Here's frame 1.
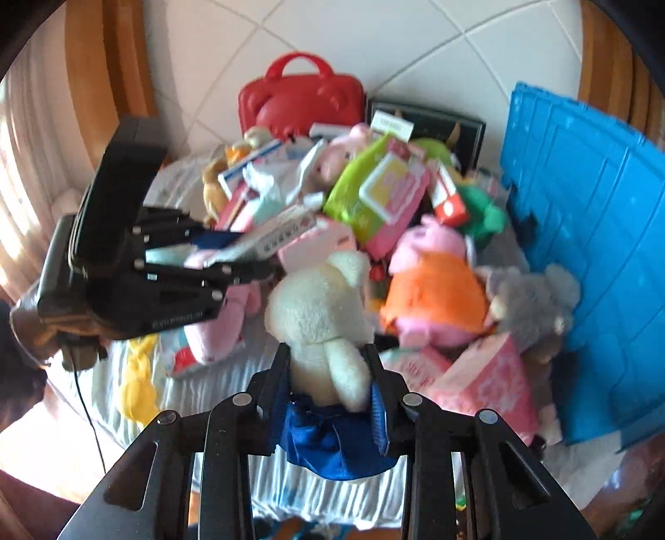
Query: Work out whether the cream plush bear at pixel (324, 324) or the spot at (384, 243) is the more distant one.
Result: the spot at (384, 243)
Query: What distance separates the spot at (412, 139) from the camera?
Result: approx. 50 cm
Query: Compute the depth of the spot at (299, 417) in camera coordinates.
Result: approx. 10 cm
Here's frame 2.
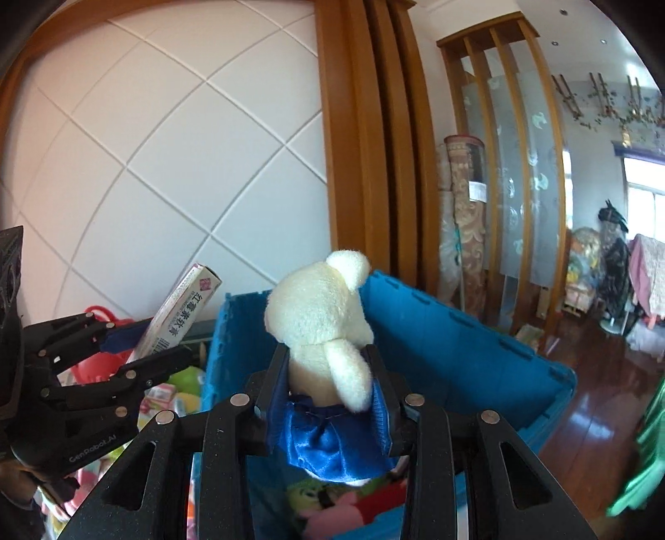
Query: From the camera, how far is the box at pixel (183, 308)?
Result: approx. 15 cm
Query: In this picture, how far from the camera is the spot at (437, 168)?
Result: approx. 96 cm
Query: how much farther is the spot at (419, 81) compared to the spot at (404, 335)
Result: approx. 27 cm
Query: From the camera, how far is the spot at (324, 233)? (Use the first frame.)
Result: approx. 29 cm
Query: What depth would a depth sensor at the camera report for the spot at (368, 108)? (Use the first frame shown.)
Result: approx. 49 cm
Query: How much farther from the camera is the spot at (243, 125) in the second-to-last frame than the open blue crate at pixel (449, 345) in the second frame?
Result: 10 cm
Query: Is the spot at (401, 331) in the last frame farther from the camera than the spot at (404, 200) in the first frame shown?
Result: yes
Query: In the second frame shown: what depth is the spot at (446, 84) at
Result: approx. 108 cm
